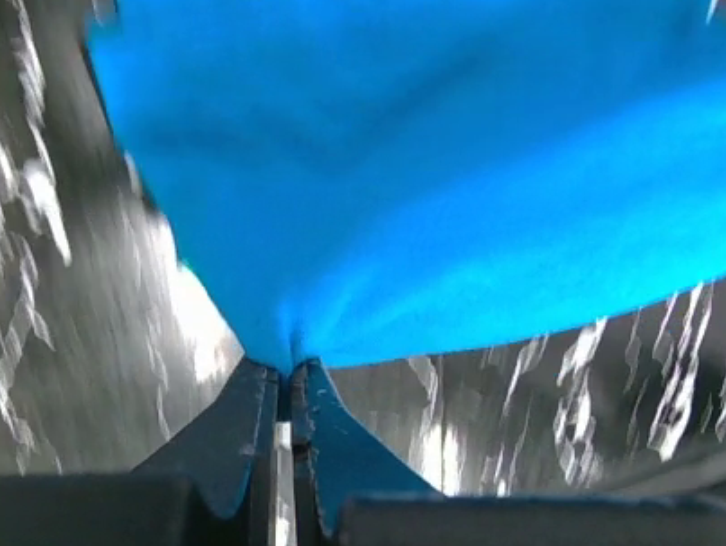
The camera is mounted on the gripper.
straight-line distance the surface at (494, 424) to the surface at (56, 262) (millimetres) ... 209
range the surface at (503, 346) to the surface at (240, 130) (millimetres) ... 159
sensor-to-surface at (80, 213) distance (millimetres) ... 226
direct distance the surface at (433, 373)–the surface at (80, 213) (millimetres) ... 162
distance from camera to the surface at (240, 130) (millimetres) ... 229
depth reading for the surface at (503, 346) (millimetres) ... 320
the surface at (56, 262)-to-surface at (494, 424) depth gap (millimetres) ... 106
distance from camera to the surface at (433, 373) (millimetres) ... 309
